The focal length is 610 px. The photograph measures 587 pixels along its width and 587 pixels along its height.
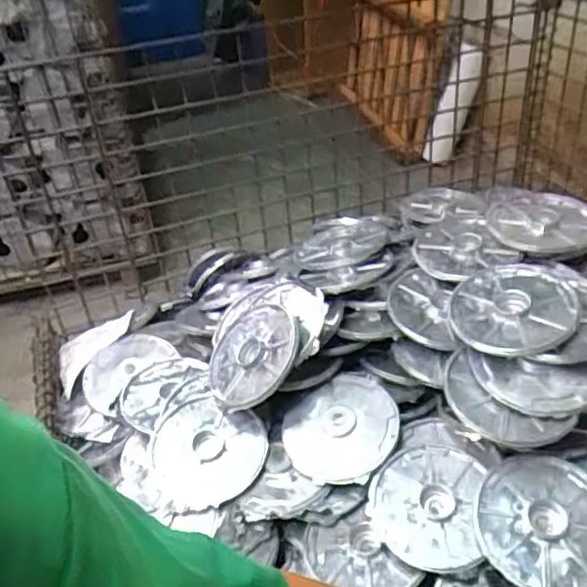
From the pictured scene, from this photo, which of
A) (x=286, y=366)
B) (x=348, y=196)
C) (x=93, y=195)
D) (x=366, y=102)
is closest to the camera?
(x=286, y=366)

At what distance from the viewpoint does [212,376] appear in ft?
2.596

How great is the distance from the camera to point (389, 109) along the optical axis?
1156mm

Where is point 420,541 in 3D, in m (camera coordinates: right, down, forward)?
(0.136, 0.265, 0.655)

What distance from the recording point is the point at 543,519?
0.638 metres

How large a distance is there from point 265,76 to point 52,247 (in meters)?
0.998

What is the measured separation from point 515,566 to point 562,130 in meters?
0.984

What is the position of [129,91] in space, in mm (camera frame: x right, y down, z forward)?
(-267, -329, 998)

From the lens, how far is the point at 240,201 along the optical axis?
1.130m

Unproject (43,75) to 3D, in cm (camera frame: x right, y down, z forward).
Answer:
(-61.0, -53.1, 149.6)

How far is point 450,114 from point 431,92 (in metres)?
0.065

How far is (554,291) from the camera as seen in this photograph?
703 mm

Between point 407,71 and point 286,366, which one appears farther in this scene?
point 407,71

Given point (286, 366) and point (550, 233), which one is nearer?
point (286, 366)

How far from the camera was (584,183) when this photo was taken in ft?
4.046

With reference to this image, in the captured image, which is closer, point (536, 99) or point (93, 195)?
point (536, 99)

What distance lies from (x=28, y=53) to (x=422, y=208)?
105.4 cm

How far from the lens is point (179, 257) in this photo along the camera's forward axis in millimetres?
1137

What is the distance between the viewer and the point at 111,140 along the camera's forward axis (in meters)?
1.585

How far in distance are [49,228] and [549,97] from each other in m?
1.300

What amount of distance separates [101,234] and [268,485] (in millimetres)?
1201

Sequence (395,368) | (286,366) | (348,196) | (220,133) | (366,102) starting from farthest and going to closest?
1. (348,196)
2. (366,102)
3. (220,133)
4. (395,368)
5. (286,366)

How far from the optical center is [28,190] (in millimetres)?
1643
